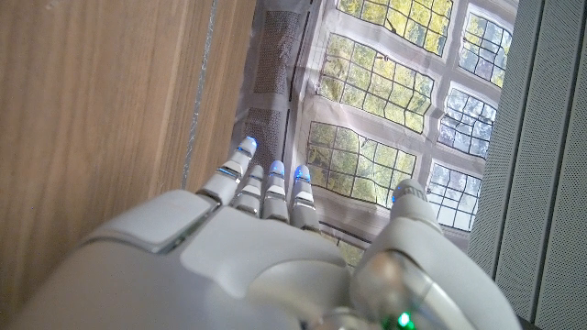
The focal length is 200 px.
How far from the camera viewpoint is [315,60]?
53.5 centimetres

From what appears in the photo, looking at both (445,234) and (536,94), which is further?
(536,94)

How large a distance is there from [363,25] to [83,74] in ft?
2.01

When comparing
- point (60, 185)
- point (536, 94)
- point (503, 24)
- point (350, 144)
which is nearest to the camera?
point (60, 185)

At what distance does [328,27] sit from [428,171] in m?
0.48

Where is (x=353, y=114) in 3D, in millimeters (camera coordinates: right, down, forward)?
(151, -144, 546)

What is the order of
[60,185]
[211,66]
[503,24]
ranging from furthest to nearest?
[503,24] → [211,66] → [60,185]

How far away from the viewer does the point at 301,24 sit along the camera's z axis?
0.54m

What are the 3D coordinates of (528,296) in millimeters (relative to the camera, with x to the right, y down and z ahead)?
(1183, 587, 1042)

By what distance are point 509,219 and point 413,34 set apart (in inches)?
49.27

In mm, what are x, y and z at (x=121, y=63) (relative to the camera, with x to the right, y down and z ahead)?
(-143, -82, 166)

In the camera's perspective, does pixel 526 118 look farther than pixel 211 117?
Yes

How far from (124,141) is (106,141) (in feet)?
0.06

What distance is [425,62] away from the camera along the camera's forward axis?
0.60 m

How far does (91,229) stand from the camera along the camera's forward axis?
0.17 meters

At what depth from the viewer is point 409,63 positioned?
58.7 cm

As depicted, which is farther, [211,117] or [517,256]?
[517,256]

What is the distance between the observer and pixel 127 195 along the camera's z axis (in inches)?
7.90

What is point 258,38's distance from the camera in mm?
562

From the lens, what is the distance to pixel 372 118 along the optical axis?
56.2 centimetres

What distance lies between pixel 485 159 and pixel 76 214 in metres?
0.94

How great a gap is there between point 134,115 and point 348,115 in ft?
1.52

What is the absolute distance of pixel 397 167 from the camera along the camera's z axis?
592 mm
